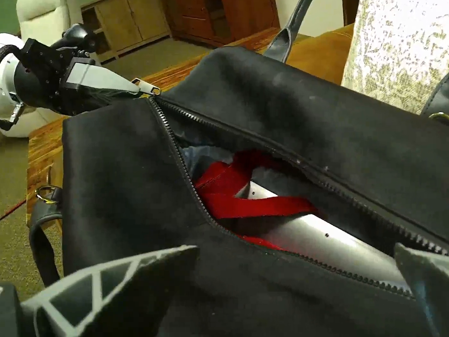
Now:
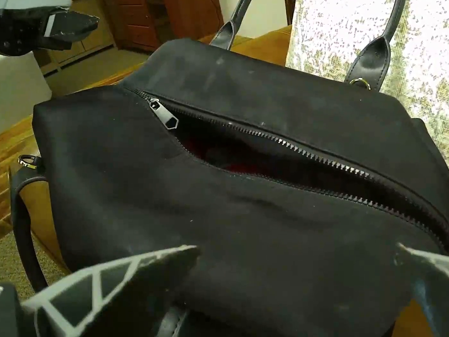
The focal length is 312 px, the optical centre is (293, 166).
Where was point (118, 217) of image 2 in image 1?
hidden
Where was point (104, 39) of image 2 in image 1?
[161, 29]
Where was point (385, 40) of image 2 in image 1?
out of view
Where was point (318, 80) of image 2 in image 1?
[390, 116]
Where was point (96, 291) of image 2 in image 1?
on the gripper
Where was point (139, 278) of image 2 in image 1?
on the gripper
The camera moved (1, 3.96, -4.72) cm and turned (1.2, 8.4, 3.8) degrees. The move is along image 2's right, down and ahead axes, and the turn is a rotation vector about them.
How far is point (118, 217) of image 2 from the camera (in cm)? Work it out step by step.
In image 1: hidden, so can't triangulate
Depth ≈ 18.0 cm
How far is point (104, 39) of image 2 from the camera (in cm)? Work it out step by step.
In image 1: (161, 29)
Lens distortion: too large to triangulate
Depth ≈ 346.4 cm
